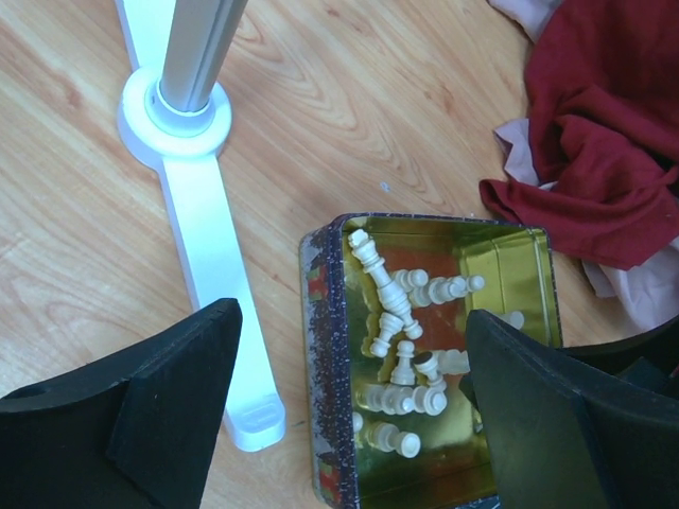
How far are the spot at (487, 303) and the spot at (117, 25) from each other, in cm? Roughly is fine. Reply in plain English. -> Straight-line distance, the spot at (487, 303) to the spot at (117, 25): 31 cm.
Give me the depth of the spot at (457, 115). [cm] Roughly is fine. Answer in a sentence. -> The spot at (457, 115) sits 38 cm from the camera.
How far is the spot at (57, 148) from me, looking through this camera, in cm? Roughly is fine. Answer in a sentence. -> The depth of the spot at (57, 148) is 24 cm.
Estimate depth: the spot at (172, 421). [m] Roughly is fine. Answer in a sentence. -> The estimated depth of the spot at (172, 421) from the camera is 0.10 m.
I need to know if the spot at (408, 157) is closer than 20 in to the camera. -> Yes
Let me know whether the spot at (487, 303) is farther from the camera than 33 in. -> No
